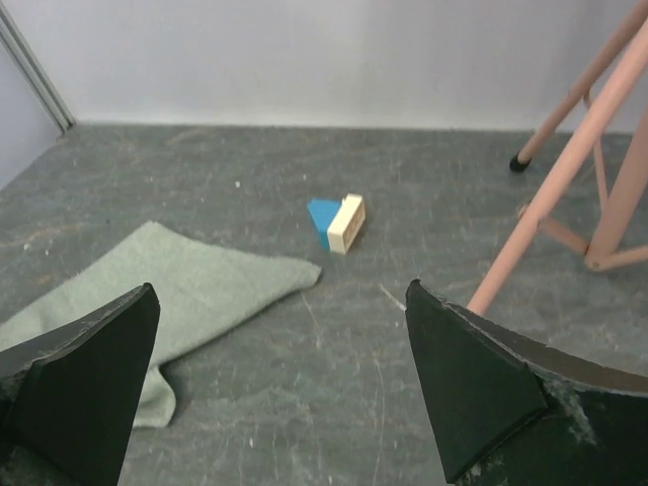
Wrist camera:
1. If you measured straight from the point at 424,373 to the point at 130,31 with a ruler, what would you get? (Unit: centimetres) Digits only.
78.0
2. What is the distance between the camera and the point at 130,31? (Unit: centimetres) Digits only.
70.5
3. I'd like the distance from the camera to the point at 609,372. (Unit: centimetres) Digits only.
8.3
